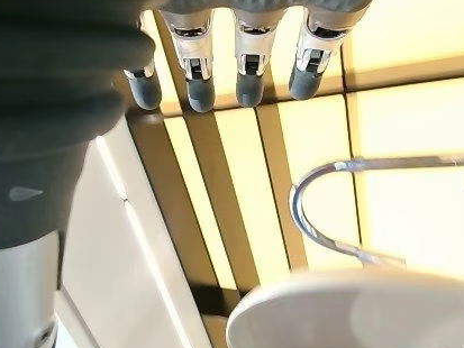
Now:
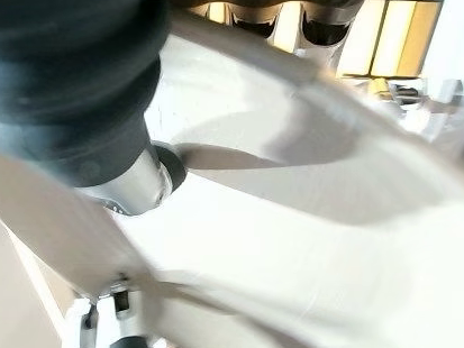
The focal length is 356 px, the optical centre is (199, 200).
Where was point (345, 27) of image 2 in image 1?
on the gripper
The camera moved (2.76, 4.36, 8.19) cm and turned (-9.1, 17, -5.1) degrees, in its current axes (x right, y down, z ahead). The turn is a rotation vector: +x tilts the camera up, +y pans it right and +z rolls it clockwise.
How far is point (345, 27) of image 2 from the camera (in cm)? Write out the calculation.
In image 1: it moves with the camera, so can't triangulate
Depth ≈ 10.3 cm
